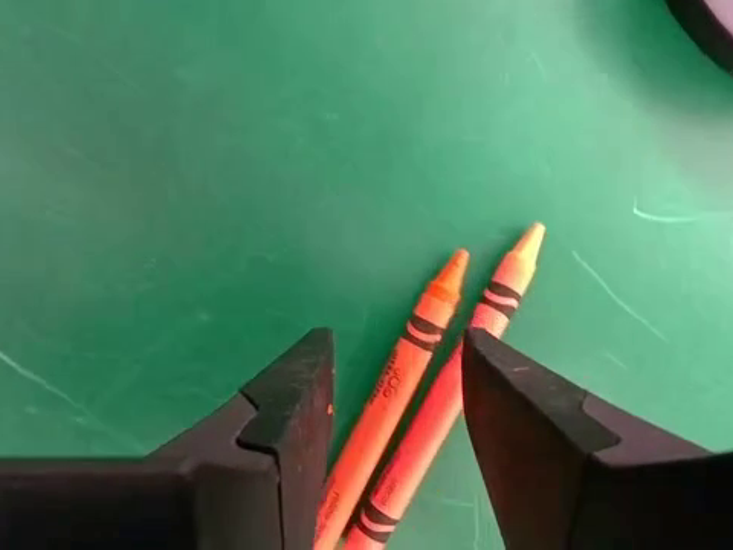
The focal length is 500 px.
- the orange crayon @ (385,504) in-plane gripper correction: left by 0.005m, down by 0.037m
